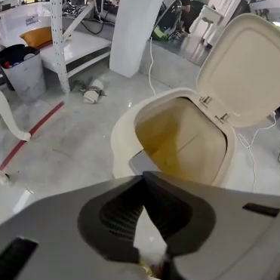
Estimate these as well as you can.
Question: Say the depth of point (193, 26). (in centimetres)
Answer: I'd estimate 160.8 cm.

